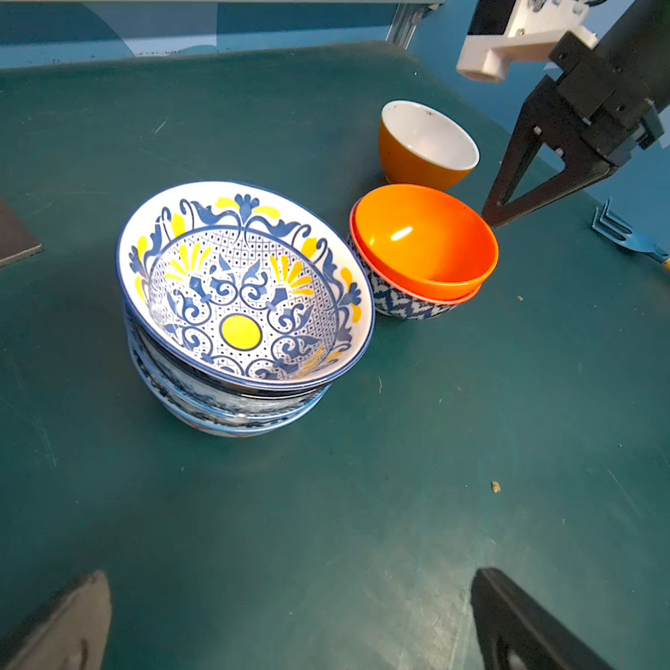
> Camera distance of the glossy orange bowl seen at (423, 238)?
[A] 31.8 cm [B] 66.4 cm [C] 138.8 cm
[A] 31.8 cm
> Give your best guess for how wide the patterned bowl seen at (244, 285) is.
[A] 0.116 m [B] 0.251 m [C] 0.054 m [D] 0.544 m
[A] 0.116 m
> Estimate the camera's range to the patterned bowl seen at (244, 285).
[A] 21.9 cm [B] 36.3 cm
[A] 21.9 cm
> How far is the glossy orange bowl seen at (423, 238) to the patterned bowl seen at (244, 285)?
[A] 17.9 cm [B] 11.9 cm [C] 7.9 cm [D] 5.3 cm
[A] 17.9 cm
